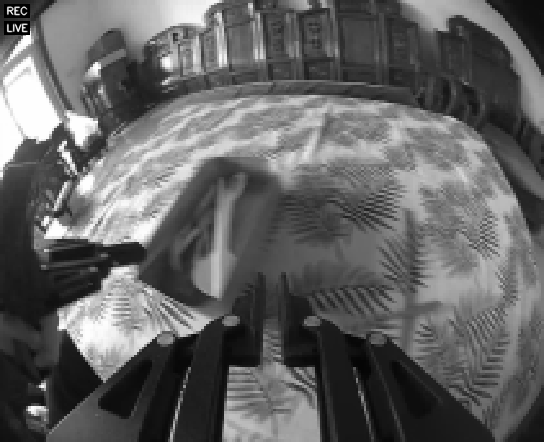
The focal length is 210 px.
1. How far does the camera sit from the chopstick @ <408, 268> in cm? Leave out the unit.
20.4
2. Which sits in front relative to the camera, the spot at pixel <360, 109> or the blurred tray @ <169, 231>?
blurred tray @ <169, 231>
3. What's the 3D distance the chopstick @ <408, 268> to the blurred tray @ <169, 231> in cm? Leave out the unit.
30.1
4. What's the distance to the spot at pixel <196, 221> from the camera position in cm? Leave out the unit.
28.4
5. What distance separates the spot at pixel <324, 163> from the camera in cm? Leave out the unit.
32.8
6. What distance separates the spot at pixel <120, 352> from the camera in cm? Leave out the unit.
19.5
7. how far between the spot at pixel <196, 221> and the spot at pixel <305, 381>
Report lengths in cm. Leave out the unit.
24.2
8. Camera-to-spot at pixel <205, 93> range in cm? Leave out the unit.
113.2
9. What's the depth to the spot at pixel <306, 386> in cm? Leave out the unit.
15.7
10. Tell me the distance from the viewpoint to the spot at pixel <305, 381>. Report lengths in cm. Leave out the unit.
16.1
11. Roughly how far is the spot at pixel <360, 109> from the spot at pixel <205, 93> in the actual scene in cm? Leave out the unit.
113.2
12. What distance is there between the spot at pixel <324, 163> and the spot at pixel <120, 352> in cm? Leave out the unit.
42.8
